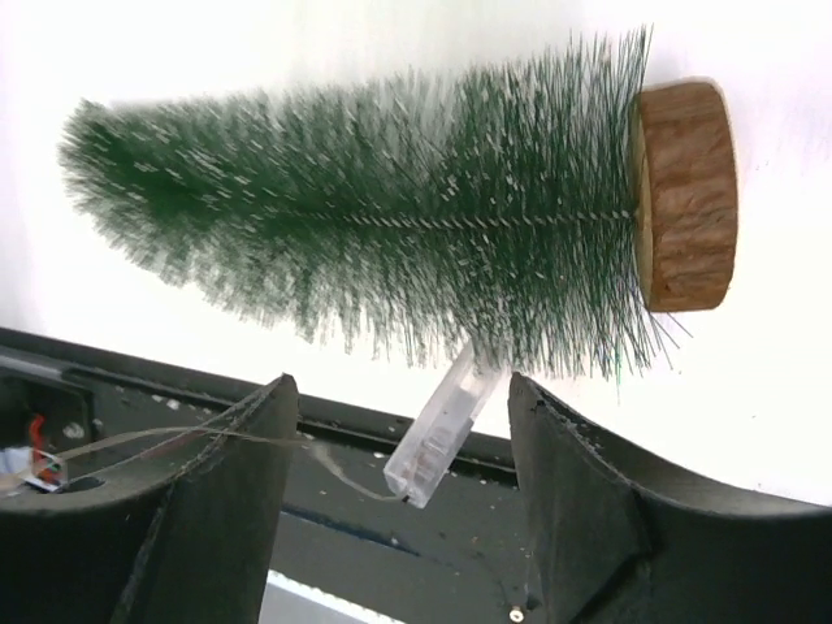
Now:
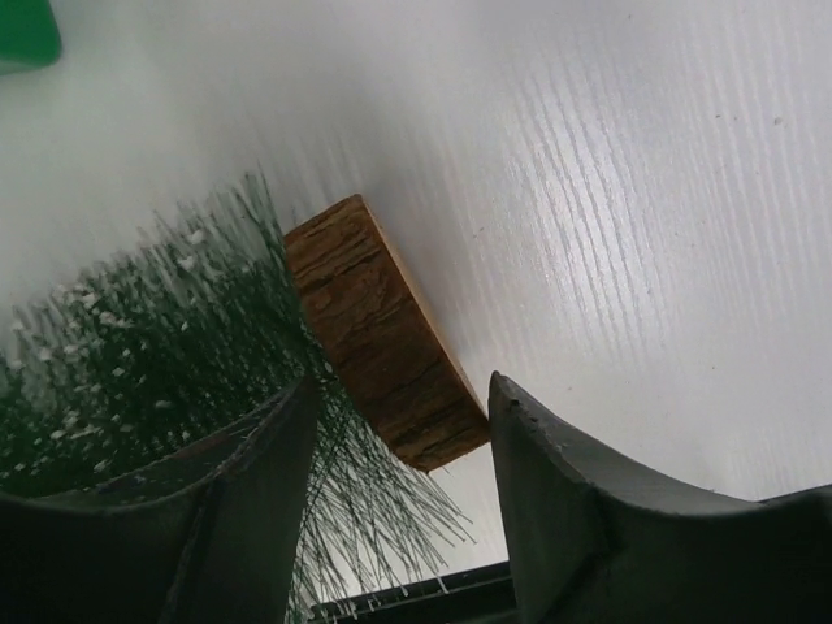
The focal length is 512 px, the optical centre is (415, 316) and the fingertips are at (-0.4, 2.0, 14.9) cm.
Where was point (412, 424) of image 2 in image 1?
[685, 247]
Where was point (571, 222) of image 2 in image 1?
out of view
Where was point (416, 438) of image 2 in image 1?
[680, 261]
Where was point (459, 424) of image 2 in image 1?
[716, 265]
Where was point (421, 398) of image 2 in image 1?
[705, 228]
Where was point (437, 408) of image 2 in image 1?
[712, 241]
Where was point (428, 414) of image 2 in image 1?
[702, 243]
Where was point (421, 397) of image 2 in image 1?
[705, 227]
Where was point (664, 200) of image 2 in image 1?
out of view
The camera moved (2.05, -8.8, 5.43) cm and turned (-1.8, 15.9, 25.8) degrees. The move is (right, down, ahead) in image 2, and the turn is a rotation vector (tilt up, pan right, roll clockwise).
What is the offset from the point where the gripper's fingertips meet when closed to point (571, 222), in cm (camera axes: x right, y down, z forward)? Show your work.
In image 1: out of view, so can't triangulate
Depth by eye ≈ 18.6 cm
Right of the camera = (x − centre x) × depth ÷ focal length = (571 − 415) × 18.6 ÷ 512 = 5.7 cm
Down from the camera = (y − centre y) × depth ÷ focal length = (222 − 316) × 18.6 ÷ 512 = -3.4 cm
From the fingertips = (right, down, depth) − fingertips = (5.7, -3.4, 18.6) − (-0.4, 2.0, 14.9) = (6.1, -5.4, 3.7) cm
Between the fingers? no
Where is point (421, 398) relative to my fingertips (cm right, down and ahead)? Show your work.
In image 1: (705, 228)
Lens distortion: small
With the camera's turn undone = (705, 228) rotated by (1.8, -15.9, -25.8) degrees = (483, 143)
Disparity in y = 143 − 398 = -255 px
Pixels from centre = 143 − 316 = -173 px
Depth = (focal length × move down − pixels from centre × move ahead) ÷ disparity = (512 × (-8.8) − (-173) × 5.43) ÷ (-255) = (-4505.6 − (-939.39)) ÷ (-255) = -3566.21 ÷ (-255) = 14.0 cm
Right of the camera = (x − centre x) × depth ÷ focal length = (421 − 415) × 14.0 ÷ 512 = 0.2 cm
Down from the camera = (y − centre y) × depth ÷ focal length = (398 − 316) × 14.0 ÷ 512 = 2.2 cm
From the fingertips = (right, down, depth) − fingertips = (0.2, 2.2, 14.0) − (-0.4, 2.0, 14.9) = (0.6, 0.2, -0.9) cm
Between the fingers? yes
